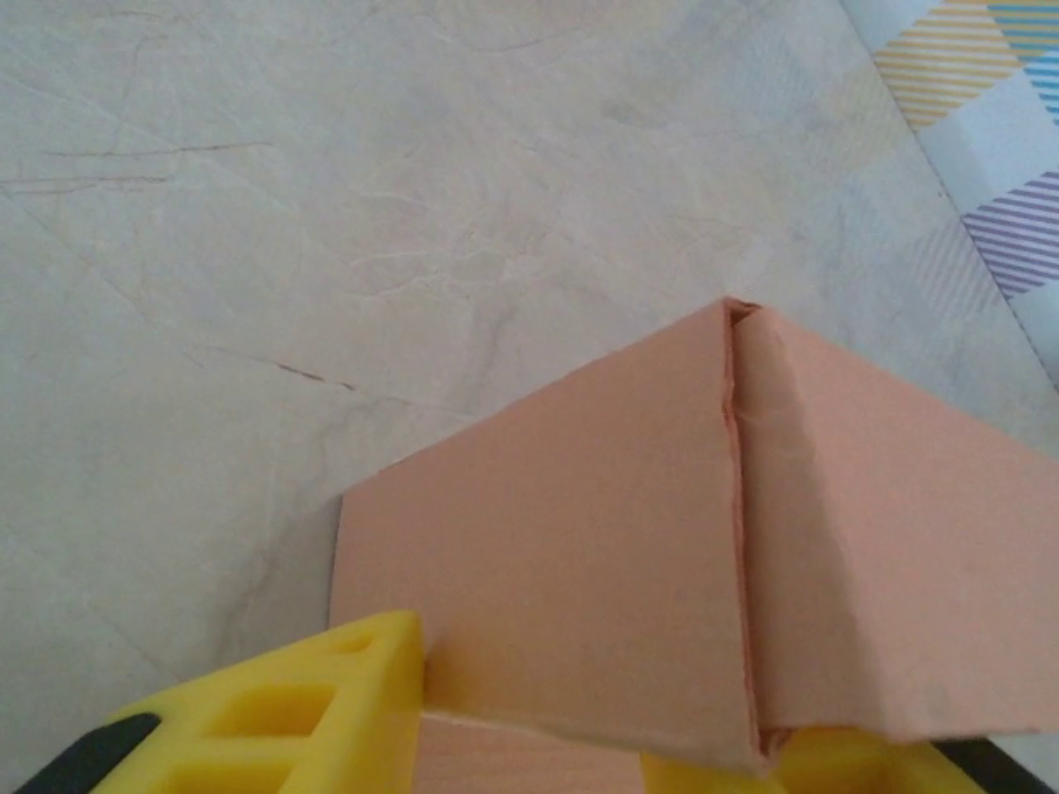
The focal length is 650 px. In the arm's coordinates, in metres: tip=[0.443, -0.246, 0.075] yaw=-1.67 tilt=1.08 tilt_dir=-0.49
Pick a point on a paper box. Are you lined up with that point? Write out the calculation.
Paper box: pixel (641, 569)
Going straight down, the gripper lands at: (525, 644)
Offset right in the image: about -0.009 m (measured parallel to the ground, though from here the point appears right of the landing spot)
Offset up in the image: about 0.003 m
Image right, in the arm's axes = (cos(yaw), sin(yaw)) = (cos(-1.67), sin(-1.67)) = (-0.099, -0.995)
Image up, in the arm's axes = (-sin(yaw), cos(yaw)) = (0.995, -0.099)
Move = offset right * image right + offset up * image up = -0.009 * (-0.099, -0.995) + 0.003 * (0.995, -0.099) = (0.004, 0.009) m
New position = tip + move = (0.443, -0.246) + (0.004, 0.009) = (0.447, -0.237) m
Length of the move = sqrt(0.004^2 + 0.009^2) = 0.010 m
Lined up (within 0.02 m)? 0.010 < 0.02, so yes
